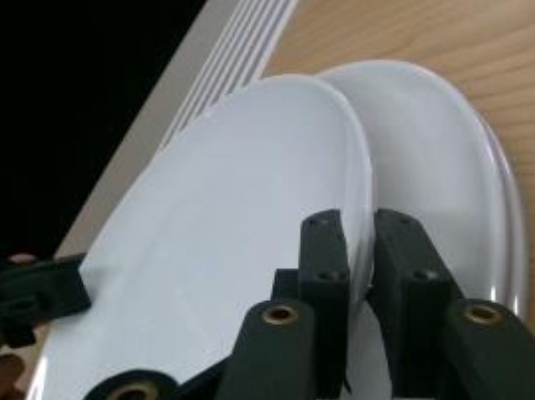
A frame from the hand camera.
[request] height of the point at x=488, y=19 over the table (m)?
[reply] 0.000 m
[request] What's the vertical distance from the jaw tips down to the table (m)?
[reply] 0.031 m
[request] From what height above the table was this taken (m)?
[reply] 0.105 m
